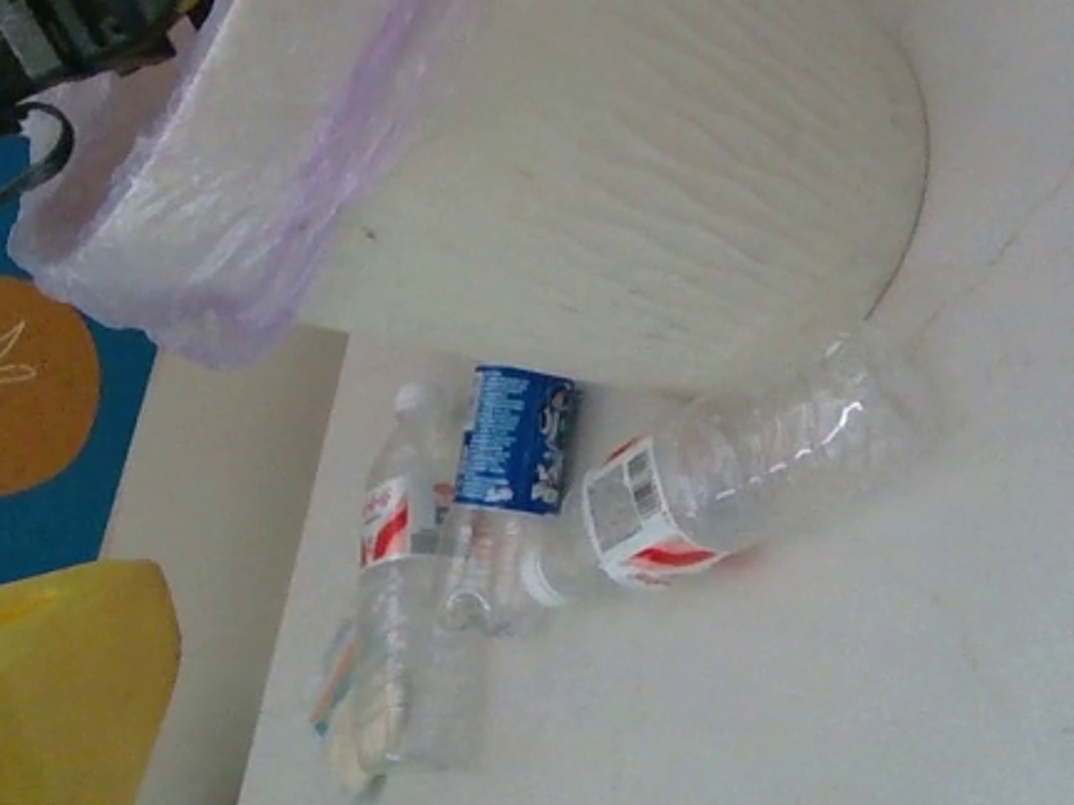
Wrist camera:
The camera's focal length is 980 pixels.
Query: Width of the bottle at <739, 473> please. Use a full sentence.
Result: The breadth of the bottle at <739, 473> is about 2.5 inches.
